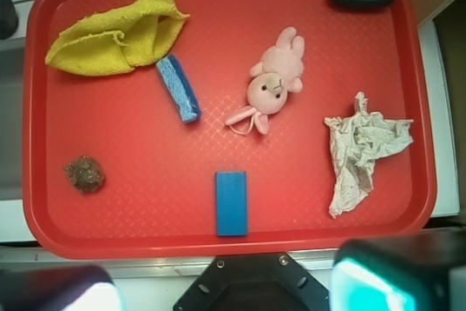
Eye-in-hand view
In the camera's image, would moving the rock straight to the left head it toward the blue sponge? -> no
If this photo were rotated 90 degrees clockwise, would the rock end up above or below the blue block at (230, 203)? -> above
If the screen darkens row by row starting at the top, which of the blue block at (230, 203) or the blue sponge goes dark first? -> the blue sponge
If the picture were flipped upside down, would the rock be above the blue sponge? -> yes
